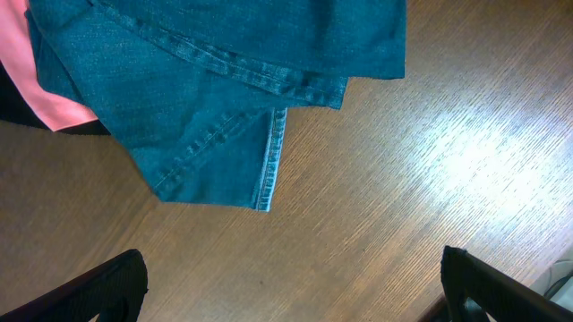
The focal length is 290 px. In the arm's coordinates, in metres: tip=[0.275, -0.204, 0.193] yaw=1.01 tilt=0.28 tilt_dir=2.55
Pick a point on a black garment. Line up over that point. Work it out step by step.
Black garment: pixel (16, 113)
Where the gripper would land: (283, 164)
Offset right in the image ≈ -0.220 m
Offset up in the image ≈ 0.051 m
Image right, in the arm's axes = (cos(yaw), sin(yaw)) = (cos(1.01), sin(1.01)) = (0.532, 0.847)
Image up, in the arm's axes = (-sin(yaw), cos(yaw)) = (-0.847, 0.532)
Move = offset right * image right + offset up * image up = -0.220 * (0.532, 0.847) + 0.051 * (-0.847, 0.532) = (-0.160, -0.159) m
New position = tip + move = (0.275, -0.204) + (-0.160, -0.159) = (0.115, -0.363) m
Length of the move = sqrt((-0.160)^2 + (-0.159)^2) = 0.226 m
Already lined up (within 0.02 m)? 0.226 >= 0.02, so no
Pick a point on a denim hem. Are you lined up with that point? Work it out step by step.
Denim hem: pixel (269, 173)
Where the gripper would land: (283, 164)
Offset right in the image ≈ -0.013 m
Offset up in the image ≈ -0.007 m
Image right, in the arm's axes = (cos(yaw), sin(yaw)) = (cos(1.01), sin(1.01)) = (0.532, 0.847)
Image up, in the arm's axes = (-sin(yaw), cos(yaw)) = (-0.847, 0.532)
Move = offset right * image right + offset up * image up = -0.013 * (0.532, 0.847) + (-0.007) * (-0.847, 0.532) = (-0.001, -0.015) m
New position = tip + move = (0.275, -0.204) + (-0.001, -0.015) = (0.274, -0.219) m
Length of the move = sqrt((-0.001)^2 + (-0.015)^2) = 0.015 m
Lined up (within 0.02 m)? 0.015 < 0.02, so yes
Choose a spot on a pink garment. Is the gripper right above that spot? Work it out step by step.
Pink garment: pixel (63, 114)
Where the gripper would land: (283, 164)
Offset right in the image ≈ -0.182 m
Offset up in the image ≈ 0.050 m
Image right, in the arm's axes = (cos(yaw), sin(yaw)) = (cos(1.01), sin(1.01)) = (0.532, 0.847)
Image up, in the arm's axes = (-sin(yaw), cos(yaw)) = (-0.847, 0.532)
Move = offset right * image right + offset up * image up = -0.182 * (0.532, 0.847) + 0.050 * (-0.847, 0.532) = (-0.139, -0.128) m
New position = tip + move = (0.275, -0.204) + (-0.139, -0.128) = (0.136, -0.332) m
Length of the move = sqrt((-0.139)^2 + (-0.128)^2) = 0.189 m
Lined up (within 0.02 m)? 0.189 >= 0.02, so no
